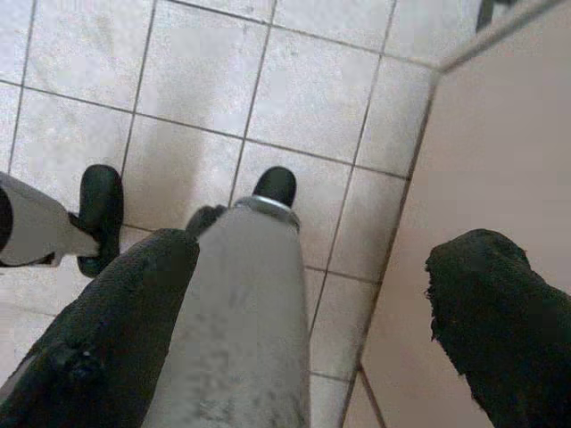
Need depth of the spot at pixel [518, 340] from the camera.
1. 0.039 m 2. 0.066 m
2.
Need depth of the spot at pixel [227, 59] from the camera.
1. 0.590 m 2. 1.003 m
1.
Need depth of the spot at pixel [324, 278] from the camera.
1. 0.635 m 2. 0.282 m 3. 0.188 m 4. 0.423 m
1.
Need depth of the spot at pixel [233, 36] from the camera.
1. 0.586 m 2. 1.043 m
1.
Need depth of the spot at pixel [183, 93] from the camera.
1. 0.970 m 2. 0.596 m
2.
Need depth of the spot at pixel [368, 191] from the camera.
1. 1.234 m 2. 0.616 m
2.
